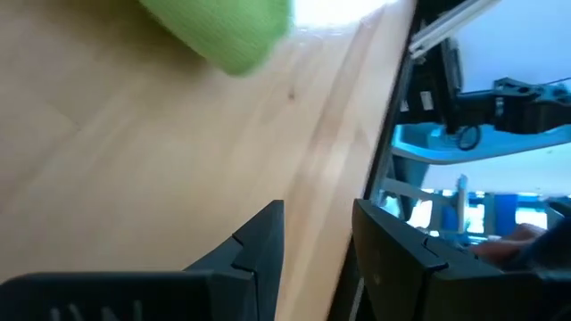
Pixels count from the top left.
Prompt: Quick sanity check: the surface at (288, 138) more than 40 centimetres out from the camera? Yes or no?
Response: No

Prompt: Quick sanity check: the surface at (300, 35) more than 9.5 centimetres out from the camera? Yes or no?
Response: Yes

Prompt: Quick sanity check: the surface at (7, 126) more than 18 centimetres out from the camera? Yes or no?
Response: No

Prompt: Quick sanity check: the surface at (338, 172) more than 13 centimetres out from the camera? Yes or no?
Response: Yes

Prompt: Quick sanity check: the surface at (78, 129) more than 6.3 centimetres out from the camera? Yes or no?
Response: Yes

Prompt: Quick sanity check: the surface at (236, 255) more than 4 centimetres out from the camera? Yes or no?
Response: Yes

